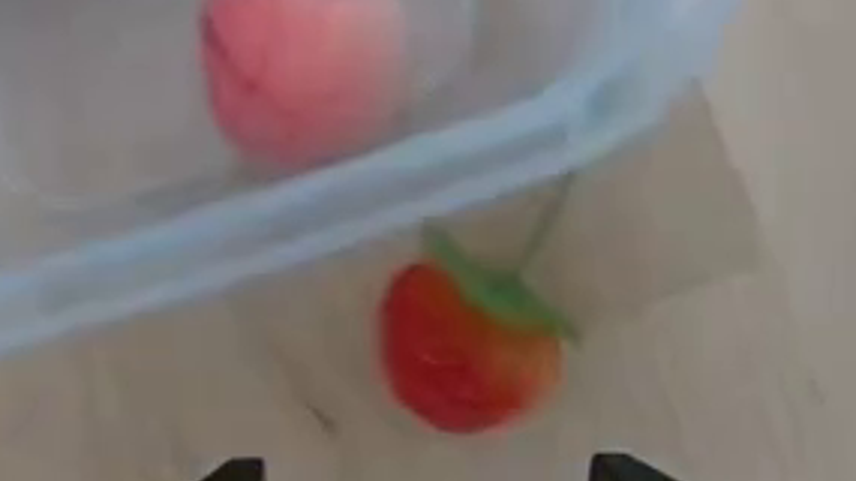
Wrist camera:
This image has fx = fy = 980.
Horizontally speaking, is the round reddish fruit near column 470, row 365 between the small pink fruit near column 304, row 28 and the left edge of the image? no
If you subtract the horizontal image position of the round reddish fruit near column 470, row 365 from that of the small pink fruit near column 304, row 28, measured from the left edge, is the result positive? no
